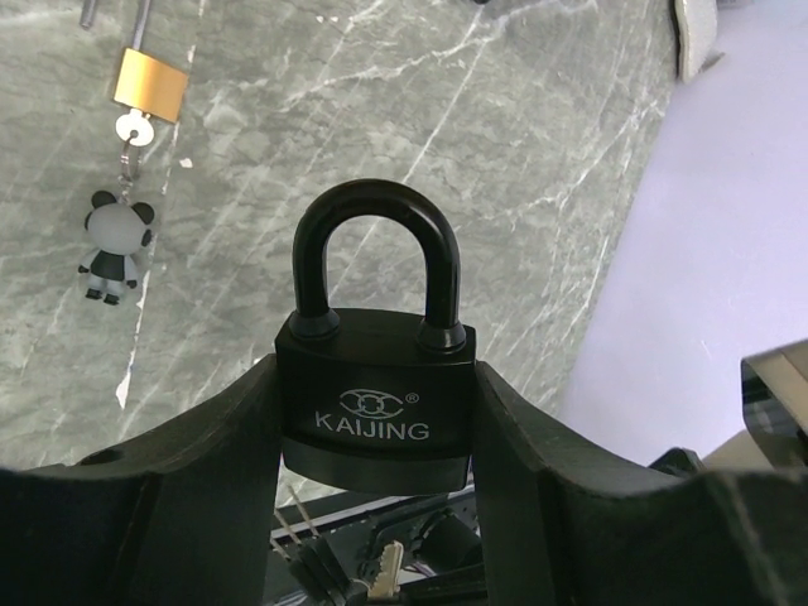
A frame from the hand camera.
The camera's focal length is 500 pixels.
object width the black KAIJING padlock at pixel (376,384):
52 mm
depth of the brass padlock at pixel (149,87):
242 mm
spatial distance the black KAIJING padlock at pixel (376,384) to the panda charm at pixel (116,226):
190 mm
